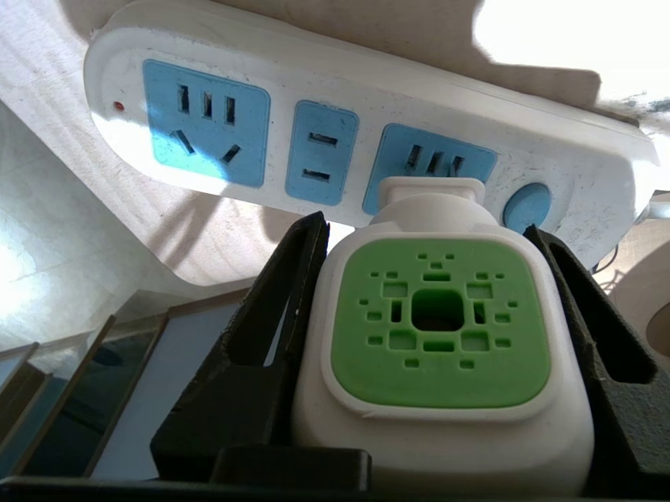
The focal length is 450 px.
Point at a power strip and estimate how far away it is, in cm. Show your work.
Location: (269, 116)
Edge pixels: (85, 62), (635, 218)
Size in pixels = √((635 − 85)² + (218 − 62)²) = 572 px
True size ≈ 18.9 cm
Distance from the camera = focal length × true size / size in pixels = 450 × 18.9 / 572 = 14.9 cm
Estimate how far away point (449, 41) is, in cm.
14.0
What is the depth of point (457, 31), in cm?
13.7
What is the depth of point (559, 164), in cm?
14.7
